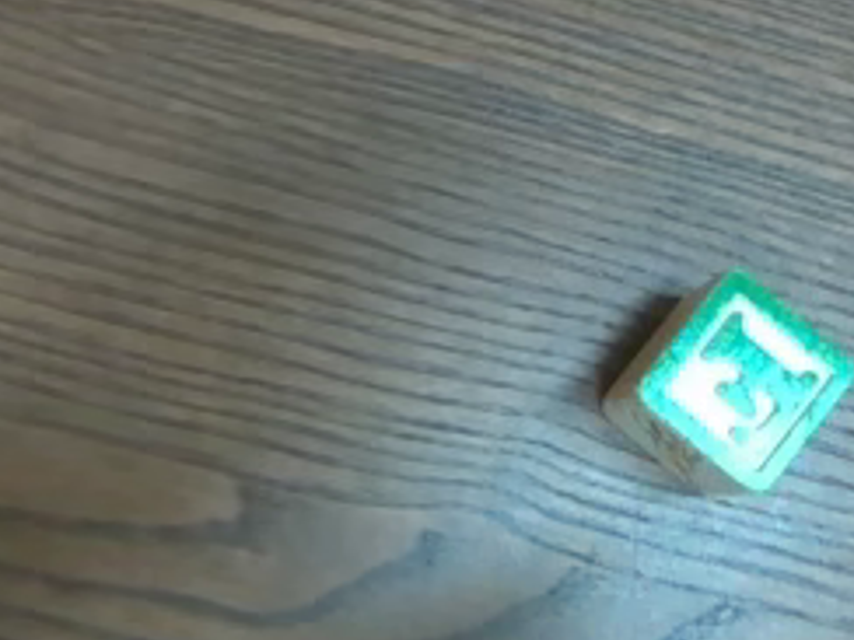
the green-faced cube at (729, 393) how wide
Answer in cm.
My estimate is 3.2 cm.
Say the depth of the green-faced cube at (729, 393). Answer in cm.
20.2 cm, roughly.
